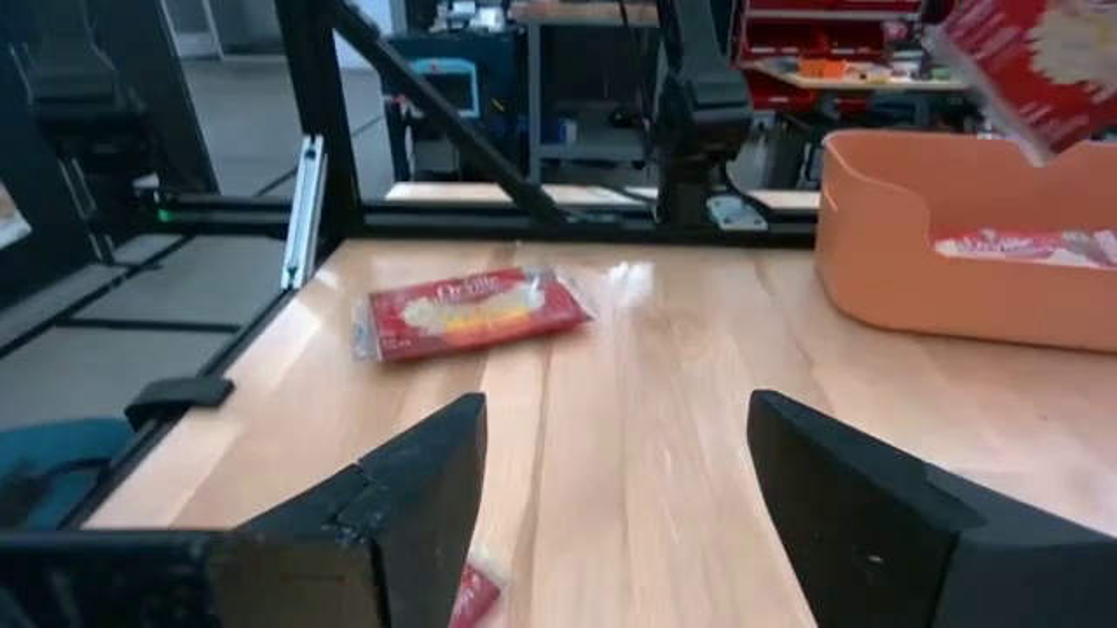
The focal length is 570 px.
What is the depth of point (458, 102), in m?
2.36
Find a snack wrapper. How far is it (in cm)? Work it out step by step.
Position in the image: (513, 304)
Endpoints: (356, 332), (576, 293)
Size in pixels = sqrt((576 - 356)^2 + (332 - 293)^2) = 223 px
True size ≈ 17.2 cm
Depth = focal length * true size / size in pixels = 570 * 17.2 / 223 = 44.0 cm
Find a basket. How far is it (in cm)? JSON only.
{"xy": [910, 293], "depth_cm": 41.1}
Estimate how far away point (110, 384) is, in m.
1.67
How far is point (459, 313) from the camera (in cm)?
42.7
